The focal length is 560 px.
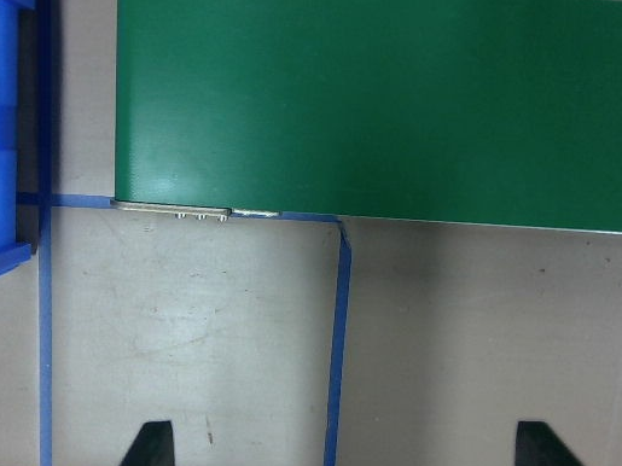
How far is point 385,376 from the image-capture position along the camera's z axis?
468 mm

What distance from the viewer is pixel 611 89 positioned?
0.368m

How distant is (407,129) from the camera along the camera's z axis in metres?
0.369

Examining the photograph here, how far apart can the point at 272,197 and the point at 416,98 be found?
0.376ft

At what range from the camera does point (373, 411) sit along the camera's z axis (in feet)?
1.549

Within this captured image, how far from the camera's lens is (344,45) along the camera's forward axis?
14.21 inches

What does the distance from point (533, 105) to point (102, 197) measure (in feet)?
1.062

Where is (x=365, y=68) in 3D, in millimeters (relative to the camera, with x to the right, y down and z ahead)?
(35, -107, 363)

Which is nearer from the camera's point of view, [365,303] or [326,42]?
[326,42]

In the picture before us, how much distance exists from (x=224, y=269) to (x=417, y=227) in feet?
0.522

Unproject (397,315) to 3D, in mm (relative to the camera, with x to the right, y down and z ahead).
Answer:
(71, 68, 460)

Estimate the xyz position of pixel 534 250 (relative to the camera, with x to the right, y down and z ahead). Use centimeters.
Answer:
(18.0, 1.4, 45.3)

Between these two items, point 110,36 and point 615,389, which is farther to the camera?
point 615,389

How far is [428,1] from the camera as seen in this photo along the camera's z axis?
1.172 feet

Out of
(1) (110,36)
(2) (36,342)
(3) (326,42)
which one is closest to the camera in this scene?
(3) (326,42)

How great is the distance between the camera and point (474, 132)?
0.370 m

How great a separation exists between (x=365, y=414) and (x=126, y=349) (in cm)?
20.6

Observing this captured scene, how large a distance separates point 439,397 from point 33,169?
1.237ft

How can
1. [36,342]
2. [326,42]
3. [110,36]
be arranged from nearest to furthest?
[326,42] < [110,36] < [36,342]

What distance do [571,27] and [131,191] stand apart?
307mm

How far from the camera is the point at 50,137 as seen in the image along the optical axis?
1.421 ft

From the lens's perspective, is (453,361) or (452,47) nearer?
(452,47)

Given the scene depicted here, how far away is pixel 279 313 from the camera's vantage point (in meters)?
0.458
